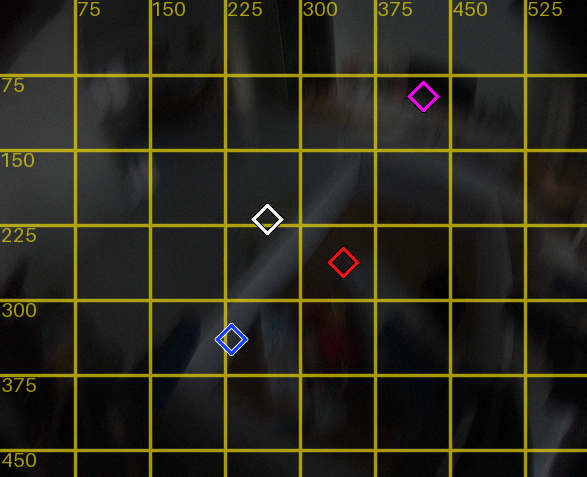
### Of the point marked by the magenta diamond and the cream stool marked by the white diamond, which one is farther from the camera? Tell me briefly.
The point marked by the magenta diamond is the farther one.

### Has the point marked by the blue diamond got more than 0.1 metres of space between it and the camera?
Yes.

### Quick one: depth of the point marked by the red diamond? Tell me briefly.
Maybe 0.329 metres.

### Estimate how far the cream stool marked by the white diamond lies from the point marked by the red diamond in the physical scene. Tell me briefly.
My estimate is 0.718 metres.

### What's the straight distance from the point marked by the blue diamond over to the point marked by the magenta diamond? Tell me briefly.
roughly 3.093 metres

